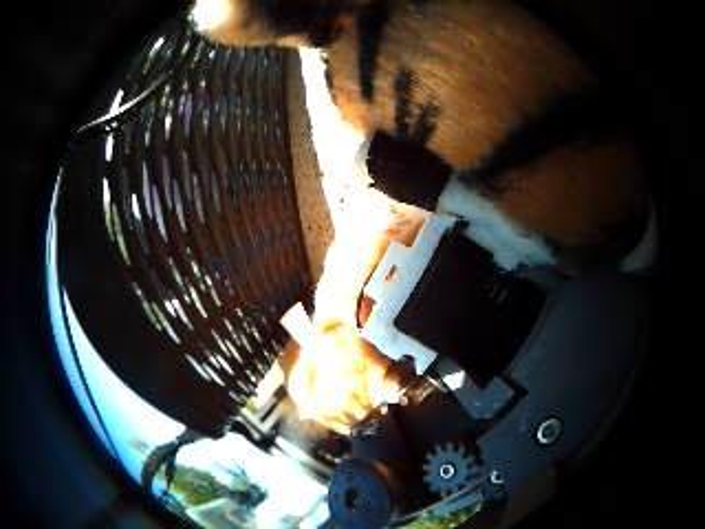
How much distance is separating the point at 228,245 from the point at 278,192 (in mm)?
46

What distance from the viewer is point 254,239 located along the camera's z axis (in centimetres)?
8.3

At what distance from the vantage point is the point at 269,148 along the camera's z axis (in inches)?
3.17

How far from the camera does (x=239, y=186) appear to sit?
0.224ft

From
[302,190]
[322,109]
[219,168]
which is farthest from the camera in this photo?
[302,190]

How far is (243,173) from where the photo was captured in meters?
0.07

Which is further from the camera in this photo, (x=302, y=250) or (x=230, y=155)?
(x=302, y=250)

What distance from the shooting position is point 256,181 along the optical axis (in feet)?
0.26

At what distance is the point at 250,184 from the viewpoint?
0.07 metres

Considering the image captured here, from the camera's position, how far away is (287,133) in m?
0.09

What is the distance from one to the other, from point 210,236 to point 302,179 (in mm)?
70

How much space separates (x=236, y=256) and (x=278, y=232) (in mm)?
33

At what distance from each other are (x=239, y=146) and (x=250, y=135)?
0.034ft

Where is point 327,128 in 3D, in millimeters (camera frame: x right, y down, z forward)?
(-14, -78, 82)

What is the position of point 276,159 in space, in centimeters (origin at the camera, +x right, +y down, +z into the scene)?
(-4.6, -6.2, 8.8)

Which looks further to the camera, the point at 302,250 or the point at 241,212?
the point at 302,250

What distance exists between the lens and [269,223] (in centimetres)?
9.2

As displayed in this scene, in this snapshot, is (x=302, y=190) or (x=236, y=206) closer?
(x=236, y=206)

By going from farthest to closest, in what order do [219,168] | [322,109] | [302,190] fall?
[302,190]
[322,109]
[219,168]

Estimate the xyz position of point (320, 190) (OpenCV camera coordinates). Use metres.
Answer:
(-0.020, -0.046, 0.103)

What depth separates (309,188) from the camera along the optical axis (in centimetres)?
10.5

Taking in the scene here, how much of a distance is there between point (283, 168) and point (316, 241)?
0.06m

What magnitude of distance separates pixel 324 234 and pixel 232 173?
0.07 m
